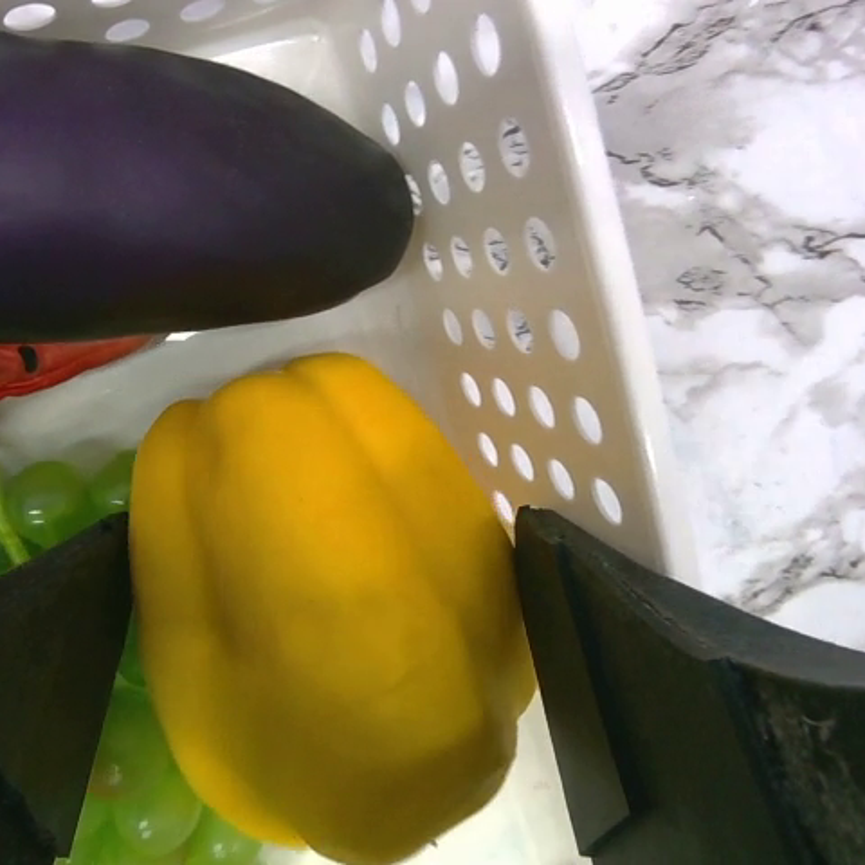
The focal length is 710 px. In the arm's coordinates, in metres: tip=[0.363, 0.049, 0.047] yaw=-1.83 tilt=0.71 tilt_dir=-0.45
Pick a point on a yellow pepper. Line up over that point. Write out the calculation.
Yellow pepper: at (318, 595)
Spot straight below the gripper: (331, 530)
Offset right in the picture ≈ -0.007 m
Offset up in the picture ≈ 0.002 m
Picture right, in the arm's axes = (cos(yaw), sin(yaw)) = (cos(-1.83), sin(-1.83)) = (-0.256, -0.967)
Picture up, in the arm's axes = (-sin(yaw), cos(yaw)) = (0.967, -0.256)
Move = offset right · picture right + offset up · picture up = -0.007 · (-0.256, -0.967) + 0.002 · (0.967, -0.256) = (0.004, 0.006) m
Goal = tip + move = (0.363, 0.049) + (0.004, 0.006) = (0.367, 0.055) m
Length of the move = √(0.004² + 0.006²) = 0.007 m
Already lined up (within 0.02 m)? 0.007 < 0.02, so yes
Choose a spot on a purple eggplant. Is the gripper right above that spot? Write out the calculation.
Purple eggplant: at (47, 181)
Spot straight below the gripper: (331, 530)
Offset right in the picture ≈ -0.043 m
Offset up in the picture ≈ 0.064 m
Picture right, in the arm's axes = (cos(yaw), sin(yaw)) = (cos(-1.83), sin(-1.83)) = (-0.256, -0.967)
Picture up, in the arm's axes = (-sin(yaw), cos(yaw)) = (0.967, -0.256)
Move = offset right · picture right + offset up · picture up = -0.043 · (-0.256, -0.967) + 0.064 · (0.967, -0.256) = (0.073, 0.025) m
Goal = tip + move = (0.363, 0.049) + (0.073, 0.025) = (0.436, 0.074) m
Length of the move = √(0.073² + 0.025²) = 0.077 m
Lined up (within 0.02 m)? 0.077 ≥ 0.02, so no
